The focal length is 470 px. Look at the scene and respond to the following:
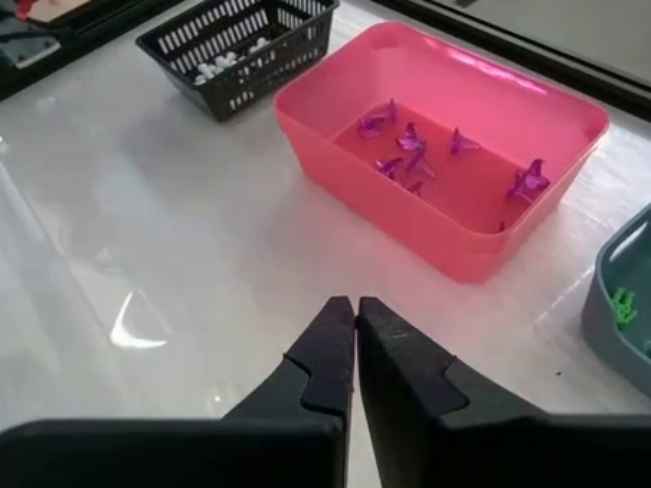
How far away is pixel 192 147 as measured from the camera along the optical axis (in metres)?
0.40

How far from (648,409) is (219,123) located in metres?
0.37

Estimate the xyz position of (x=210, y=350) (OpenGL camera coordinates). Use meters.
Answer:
(-0.072, -0.067, -0.293)

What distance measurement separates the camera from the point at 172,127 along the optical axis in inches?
16.65

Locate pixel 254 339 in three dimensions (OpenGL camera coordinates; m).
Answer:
(-0.045, -0.060, -0.294)

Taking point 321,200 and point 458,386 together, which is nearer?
point 458,386

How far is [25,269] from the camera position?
0.35 metres

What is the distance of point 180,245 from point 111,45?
1.029 feet

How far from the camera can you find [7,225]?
0.38 metres

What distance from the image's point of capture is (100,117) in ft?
1.47

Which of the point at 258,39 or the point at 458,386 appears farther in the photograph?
the point at 258,39

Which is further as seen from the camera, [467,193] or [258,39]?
[258,39]

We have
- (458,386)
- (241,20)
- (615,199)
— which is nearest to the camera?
(458,386)

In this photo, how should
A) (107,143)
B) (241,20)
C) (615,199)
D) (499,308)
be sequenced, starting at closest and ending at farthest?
1. (499,308)
2. (615,199)
3. (107,143)
4. (241,20)

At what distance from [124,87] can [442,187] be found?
13.27 inches

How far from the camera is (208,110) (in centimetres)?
40.3

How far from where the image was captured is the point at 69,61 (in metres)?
0.51

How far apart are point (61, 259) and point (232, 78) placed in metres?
0.20

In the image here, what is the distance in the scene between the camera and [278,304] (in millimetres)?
305

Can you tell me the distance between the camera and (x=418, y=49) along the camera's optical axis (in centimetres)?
35.1

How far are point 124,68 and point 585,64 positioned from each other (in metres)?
0.44

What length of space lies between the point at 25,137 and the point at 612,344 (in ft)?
1.66

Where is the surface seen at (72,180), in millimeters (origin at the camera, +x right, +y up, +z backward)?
(-218, 55, -401)
